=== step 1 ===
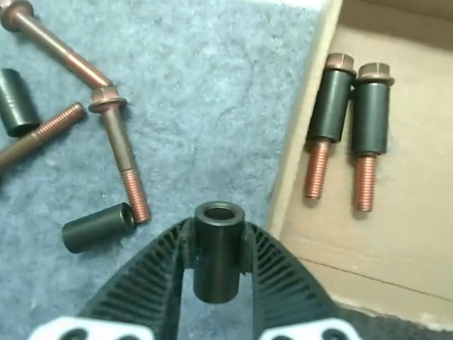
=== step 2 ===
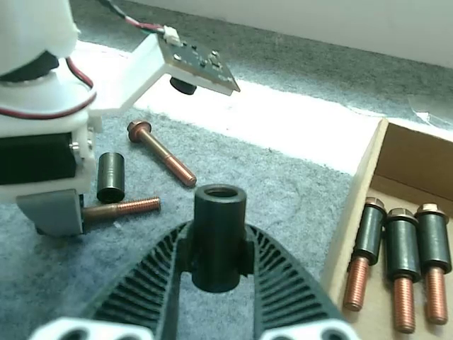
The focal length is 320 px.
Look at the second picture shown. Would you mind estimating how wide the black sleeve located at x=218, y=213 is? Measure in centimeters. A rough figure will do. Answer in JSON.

{"answer_cm": 2}

